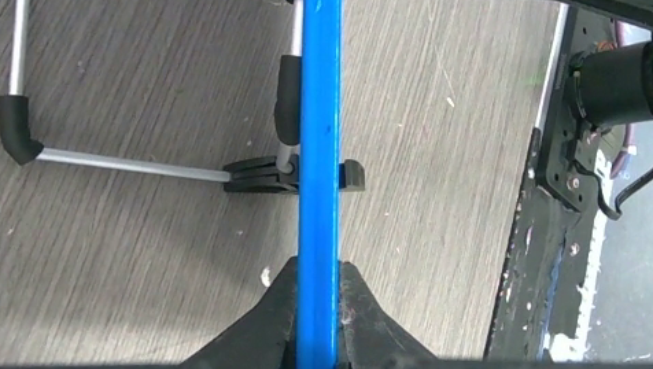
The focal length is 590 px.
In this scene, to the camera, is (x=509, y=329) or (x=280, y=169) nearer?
(x=280, y=169)

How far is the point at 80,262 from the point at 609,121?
0.421 m

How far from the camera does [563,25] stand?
508 mm

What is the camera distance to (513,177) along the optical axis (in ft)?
1.470

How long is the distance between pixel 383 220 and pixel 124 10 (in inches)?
7.21

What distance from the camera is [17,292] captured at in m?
0.225

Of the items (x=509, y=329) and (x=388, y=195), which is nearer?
(x=388, y=195)

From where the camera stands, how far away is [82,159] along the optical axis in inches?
9.55

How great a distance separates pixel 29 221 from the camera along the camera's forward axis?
0.755 ft

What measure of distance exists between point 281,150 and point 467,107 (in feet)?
0.558

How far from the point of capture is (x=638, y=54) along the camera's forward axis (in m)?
0.454

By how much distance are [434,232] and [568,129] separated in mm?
182

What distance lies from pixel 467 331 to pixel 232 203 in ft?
0.661

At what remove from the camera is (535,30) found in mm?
483

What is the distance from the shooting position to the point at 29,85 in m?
0.234

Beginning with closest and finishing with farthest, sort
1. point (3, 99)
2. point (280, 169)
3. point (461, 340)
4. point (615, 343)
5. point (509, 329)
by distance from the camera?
point (3, 99) → point (280, 169) → point (461, 340) → point (509, 329) → point (615, 343)

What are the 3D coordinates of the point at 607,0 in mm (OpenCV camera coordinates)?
(95, -62, 201)

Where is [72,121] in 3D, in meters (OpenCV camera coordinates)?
(-0.104, -0.026, 0.243)

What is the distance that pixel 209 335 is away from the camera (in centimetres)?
27.6

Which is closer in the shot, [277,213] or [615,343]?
[277,213]

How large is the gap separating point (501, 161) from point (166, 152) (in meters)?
0.264

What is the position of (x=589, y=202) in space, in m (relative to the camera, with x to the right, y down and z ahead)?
(0.229, 0.016, 0.514)

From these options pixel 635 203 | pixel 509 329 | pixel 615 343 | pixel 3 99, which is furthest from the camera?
pixel 635 203
